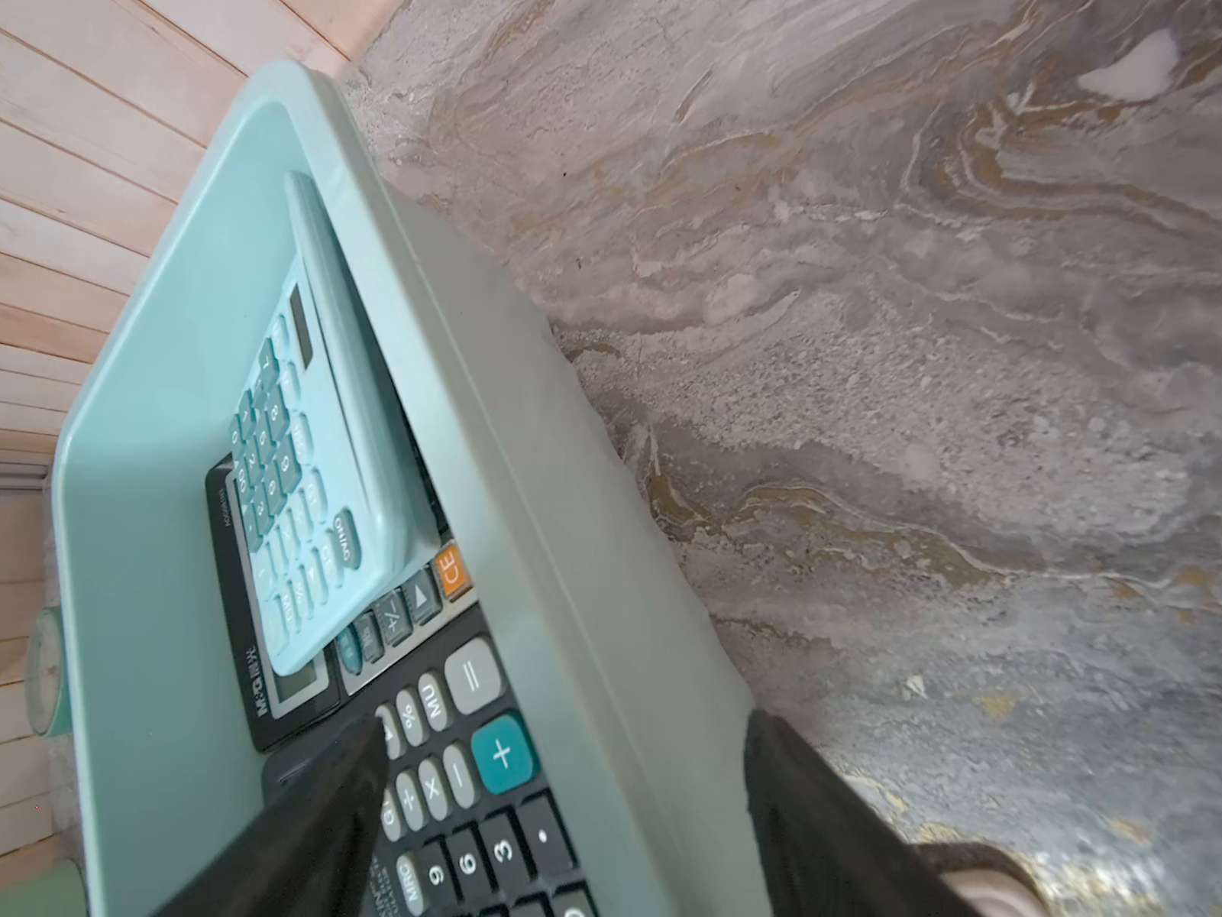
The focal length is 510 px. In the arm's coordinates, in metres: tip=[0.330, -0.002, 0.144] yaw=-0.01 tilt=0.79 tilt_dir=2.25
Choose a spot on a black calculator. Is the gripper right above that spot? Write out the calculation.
Black calculator: at (477, 801)
Going straight down, the gripper lands at: (577, 740)
Gap right in the image: about -0.064 m
Gap up in the image: about -0.044 m
Image right, in the arm's axes = (cos(yaw), sin(yaw)) = (cos(-0.01), sin(-0.01)) = (1.000, -0.010)
Image up, in the arm's axes = (-sin(yaw), cos(yaw)) = (0.010, 1.000)
Move = gap right * image right + gap up * image up = -0.064 * (1.000, -0.010) + (-0.044) * (0.010, 1.000) = (-0.064, -0.043) m
Target = tip + move = (0.330, -0.002) + (-0.064, -0.043) = (0.266, -0.045) m
Length of the move = sqrt((-0.064)^2 + (-0.043)^2) = 0.077 m
Lined up (within 0.02 m)? 0.077 >= 0.02, so no
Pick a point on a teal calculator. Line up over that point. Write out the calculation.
Teal calculator: at (307, 455)
Going straight down, the gripper lands at: (577, 740)
Gap right in the image: about -0.120 m
Gap up in the image: about 0.059 m
Image right, in the arm's axes = (cos(yaw), sin(yaw)) = (cos(-0.01), sin(-0.01)) = (1.000, -0.010)
Image up, in the arm's axes = (-sin(yaw), cos(yaw)) = (0.010, 1.000)
Move = gap right * image right + gap up * image up = -0.120 * (1.000, -0.010) + 0.059 * (0.010, 1.000) = (-0.119, 0.060) m
Target = tip + move = (0.330, -0.002) + (-0.119, 0.060) = (0.211, 0.058) m
Length of the move = sqrt((-0.119)^2 + 0.060^2) = 0.133 m
Already lined up (within 0.02 m)? 0.133 >= 0.02, so no
